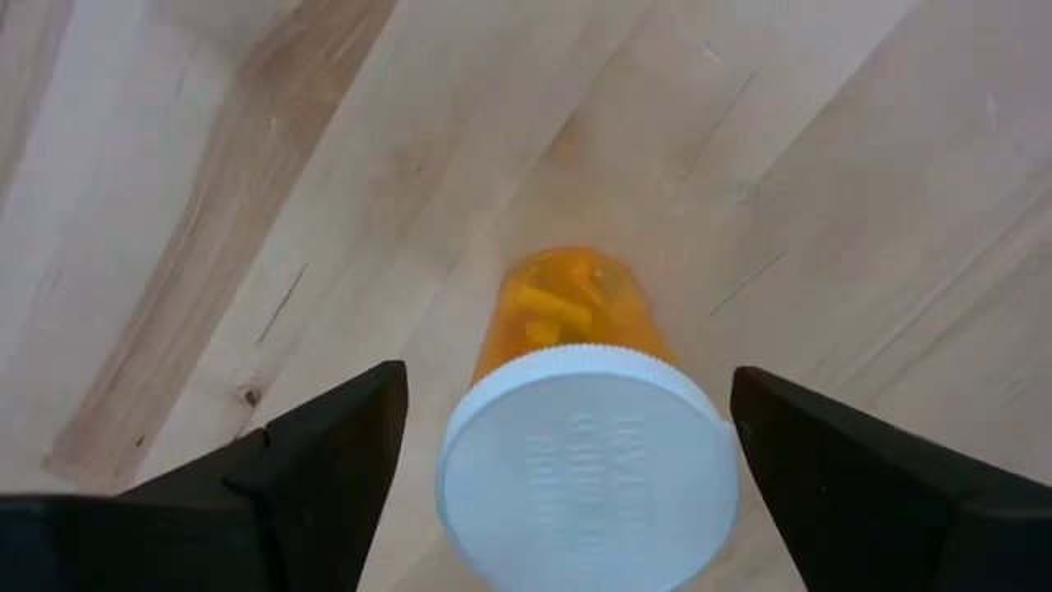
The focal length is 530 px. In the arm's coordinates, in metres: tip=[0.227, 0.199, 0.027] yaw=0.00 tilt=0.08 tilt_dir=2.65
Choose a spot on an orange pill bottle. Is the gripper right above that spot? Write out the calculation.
Orange pill bottle: at (587, 477)
Where the gripper would land: (578, 393)
Gap right in the image ≈ 0.000 m
Gap up in the image ≈ 0.005 m, ignoring height (the point only appears below the landing spot because of the viewpoint)
Image right, in the arm's axes = (cos(yaw), sin(yaw)) = (cos(0.00), sin(0.00)) = (1.000, 0.000)
Image up, in the arm's axes = (-sin(yaw), cos(yaw)) = (0.000, 1.000)
Move = gap right × image right + gap up × image up = 0.000 × (1.000, 0.000) + 0.005 × (0.000, 1.000) = (0.000, 0.005) m
Goal = tip + move = (0.227, 0.199) + (0.000, 0.005) = (0.227, 0.204) m
Length of the move = √(0.000² + 0.005²) = 0.005 m
Lined up (within 0.02 m)? 0.005 < 0.02, so yes
